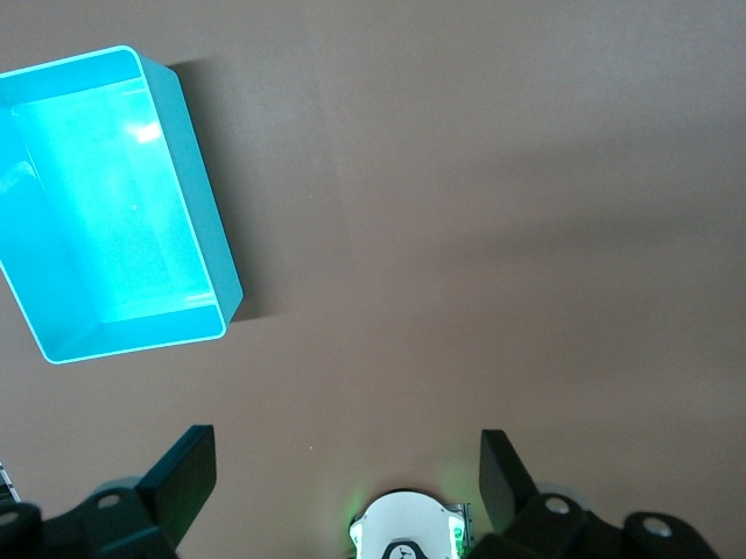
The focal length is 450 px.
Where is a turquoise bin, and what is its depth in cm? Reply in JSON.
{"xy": [118, 262], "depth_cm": 62.0}
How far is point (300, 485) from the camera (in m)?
0.734
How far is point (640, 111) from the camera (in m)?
0.532
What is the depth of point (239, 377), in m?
0.673
